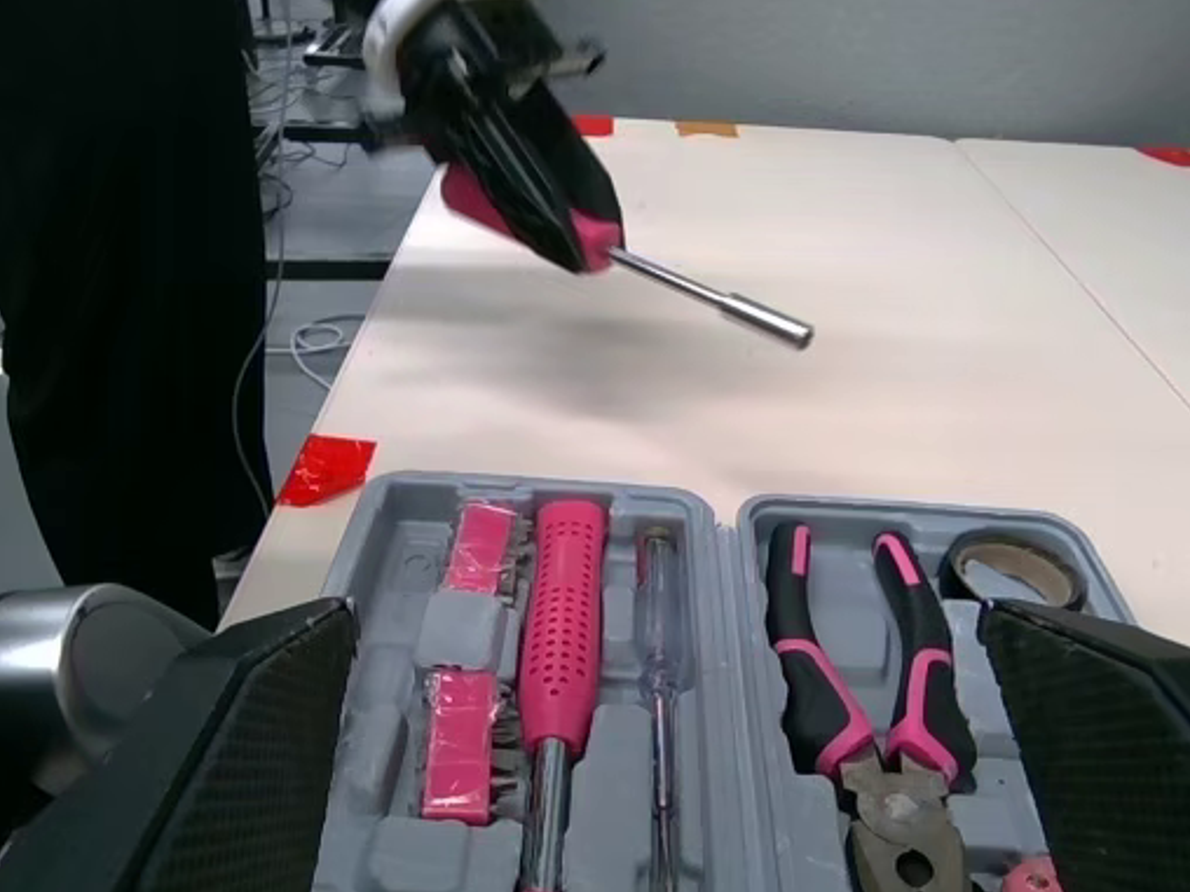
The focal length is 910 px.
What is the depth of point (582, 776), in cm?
23.2
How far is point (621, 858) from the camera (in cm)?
21.6
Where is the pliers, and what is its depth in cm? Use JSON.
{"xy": [905, 851], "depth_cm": 21.5}
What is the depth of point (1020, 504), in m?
0.348
